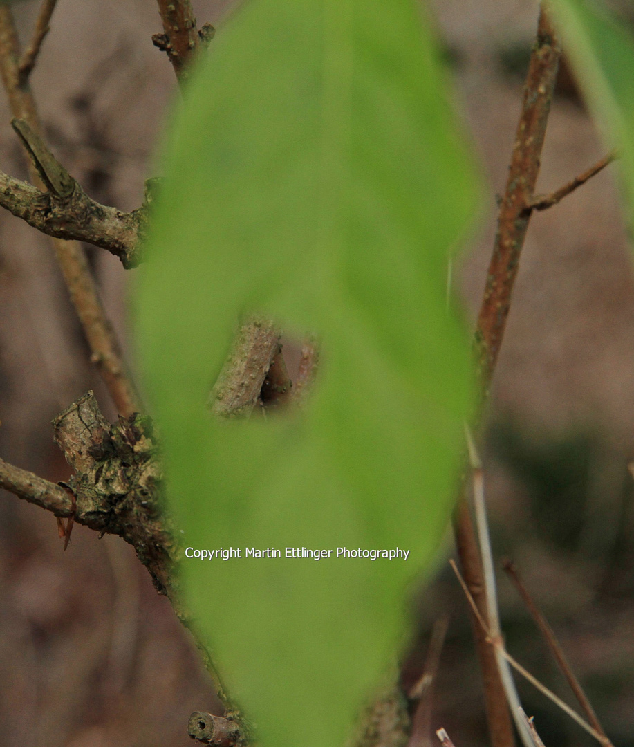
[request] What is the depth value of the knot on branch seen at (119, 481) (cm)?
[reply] I'd say 33.2 cm.
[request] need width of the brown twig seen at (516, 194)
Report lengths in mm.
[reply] About 10 mm.
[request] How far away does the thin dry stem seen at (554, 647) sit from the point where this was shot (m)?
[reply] Maybe 0.419 m.
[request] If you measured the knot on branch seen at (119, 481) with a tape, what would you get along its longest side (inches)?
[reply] 2.4 in end to end.
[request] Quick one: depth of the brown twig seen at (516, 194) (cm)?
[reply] Its depth is about 42.0 cm.
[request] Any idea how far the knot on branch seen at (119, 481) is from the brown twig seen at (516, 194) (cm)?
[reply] approx 18.8 cm
